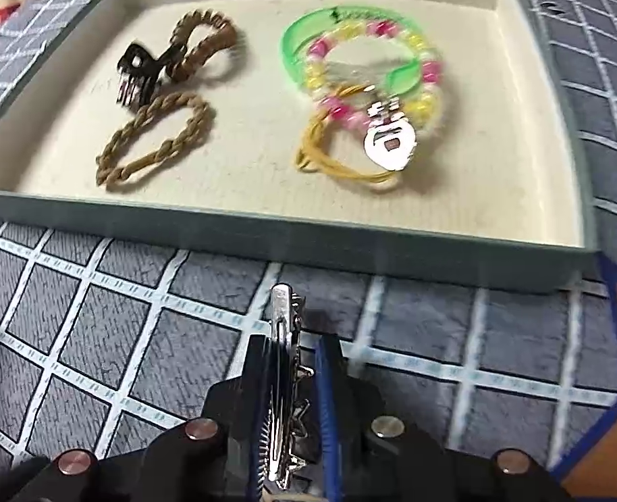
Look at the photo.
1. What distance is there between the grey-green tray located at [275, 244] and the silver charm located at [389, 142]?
6 cm.
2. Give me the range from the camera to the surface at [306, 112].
19 cm.
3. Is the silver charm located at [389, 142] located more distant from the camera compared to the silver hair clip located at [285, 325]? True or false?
True.
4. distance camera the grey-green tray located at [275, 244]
14 cm.
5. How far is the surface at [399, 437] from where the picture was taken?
8 cm.
